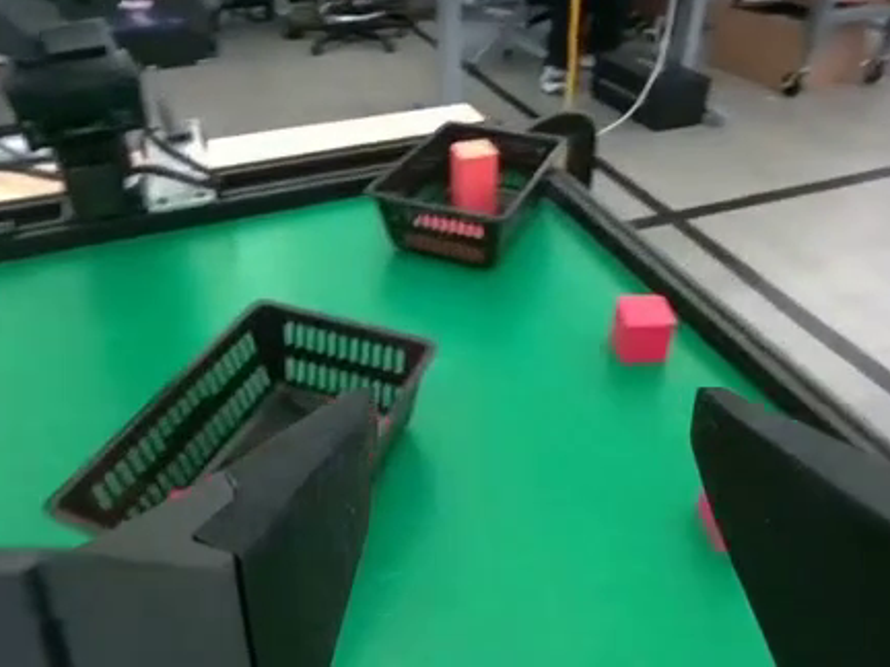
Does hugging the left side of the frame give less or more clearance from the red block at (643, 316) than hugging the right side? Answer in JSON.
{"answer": "more"}

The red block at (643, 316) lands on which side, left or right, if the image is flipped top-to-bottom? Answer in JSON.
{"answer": "right"}

